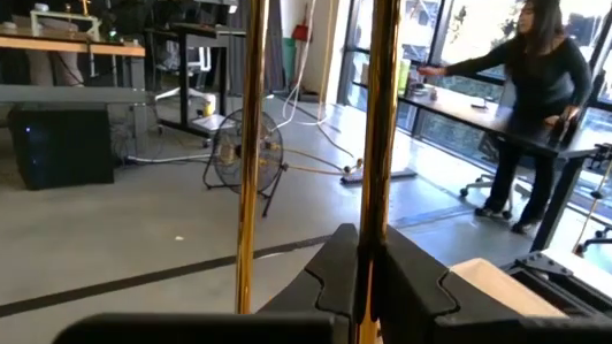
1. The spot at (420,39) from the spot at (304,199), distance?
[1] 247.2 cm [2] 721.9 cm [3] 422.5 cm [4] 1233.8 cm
1
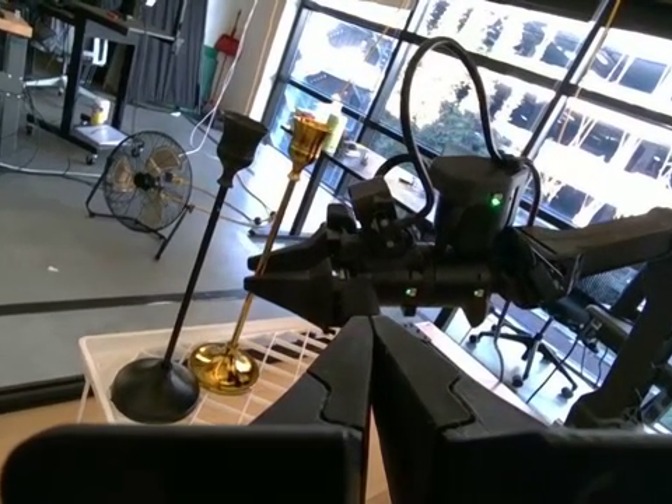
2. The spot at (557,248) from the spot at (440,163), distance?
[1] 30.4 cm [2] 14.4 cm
2
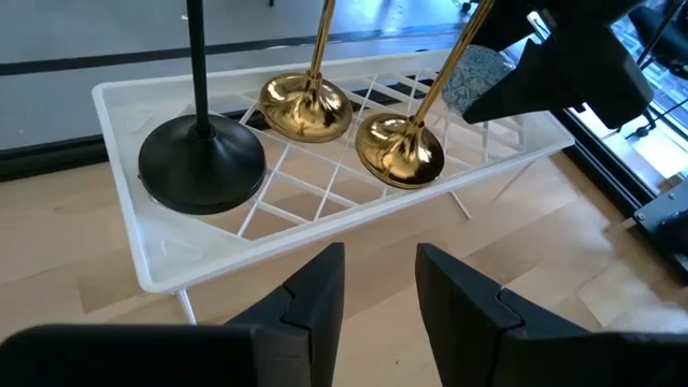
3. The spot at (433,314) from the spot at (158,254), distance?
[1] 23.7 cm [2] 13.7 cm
2
